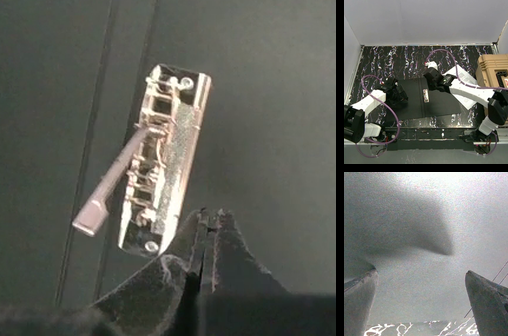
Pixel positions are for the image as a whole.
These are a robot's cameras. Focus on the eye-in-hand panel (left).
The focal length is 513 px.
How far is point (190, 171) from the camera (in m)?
0.265
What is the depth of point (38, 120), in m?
0.263
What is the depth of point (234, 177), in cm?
26.4
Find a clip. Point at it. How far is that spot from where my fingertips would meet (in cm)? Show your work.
Where the fingertips would meet: at (208, 223), depth ~ 14.9 cm
Clip: at (165, 157), depth ~ 26.0 cm
Ahead = object depth - fingertip depth = 26.0 - 14.9 = 11.1 cm
Right of the fingertips ~ -2.8 cm
Down from the fingertips ~ -2.0 cm
Distance = sqrt(ahead**2 + right**2 + down**2) = sqrt(11.1**2 + (-2.8)**2 + (-2.0)**2) = 11.6 cm
